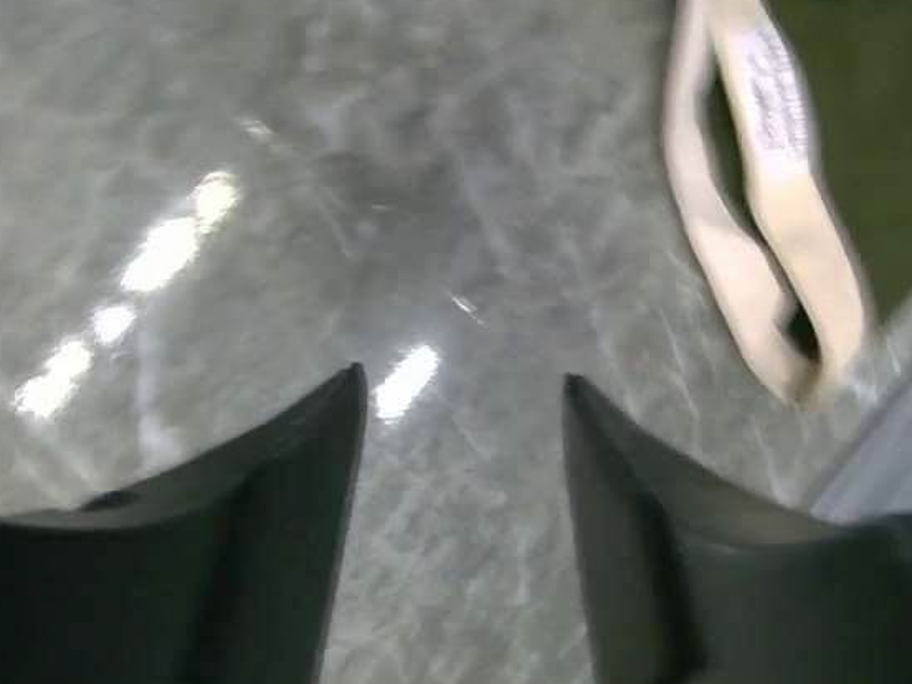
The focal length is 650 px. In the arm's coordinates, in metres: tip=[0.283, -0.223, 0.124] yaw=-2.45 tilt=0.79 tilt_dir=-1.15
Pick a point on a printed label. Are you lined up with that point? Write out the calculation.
Printed label: pixel (775, 99)
Where the gripper would land, going straight down: (400, 319)
Offset right in the picture ~ 0.144 m
Offset up in the picture ~ 0.088 m
Picture right, in the arm's axes = (cos(yaw), sin(yaw)) = (cos(-2.45), sin(-2.45)) = (-0.770, -0.638)
Picture up, in the arm's axes = (-sin(yaw), cos(yaw)) = (0.638, -0.770)
Move = offset right * picture right + offset up * picture up = 0.144 * (-0.770, -0.638) + 0.088 * (0.638, -0.770) = (-0.055, -0.160) m
Goal = tip + move = (0.283, -0.223) + (-0.055, -0.160) = (0.228, -0.383) m
Distance to move = sqrt((-0.055)**2 + (-0.160)**2) = 0.169 m
Lined up (within 0.02 m)? 0.169 >= 0.02, so no
